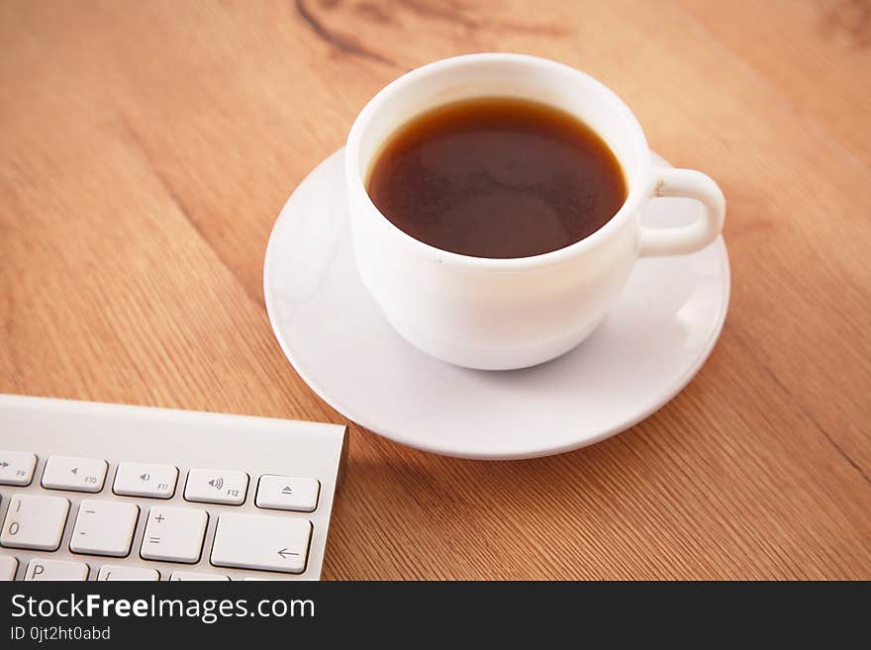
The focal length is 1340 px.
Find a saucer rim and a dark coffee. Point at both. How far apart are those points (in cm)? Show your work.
Saucer rim: pixel (517, 451), depth: about 38.4 cm
Dark coffee: pixel (497, 178), depth: about 41.2 cm
Difference in the image plane: about 8.1 cm
Depth difference = 41.2 - 38.4 = 2.8 cm
Distance = sqrt(difference in the image plane^2 + depth difference^2) = sqrt(8.1^2 + 2.8^2) = 8.6 cm
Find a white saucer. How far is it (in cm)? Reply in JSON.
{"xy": [465, 396], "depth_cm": 39.9}
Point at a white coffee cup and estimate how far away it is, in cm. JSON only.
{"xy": [524, 285], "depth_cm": 36.6}
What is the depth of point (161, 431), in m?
0.384
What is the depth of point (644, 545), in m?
0.389
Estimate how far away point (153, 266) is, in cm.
44.7
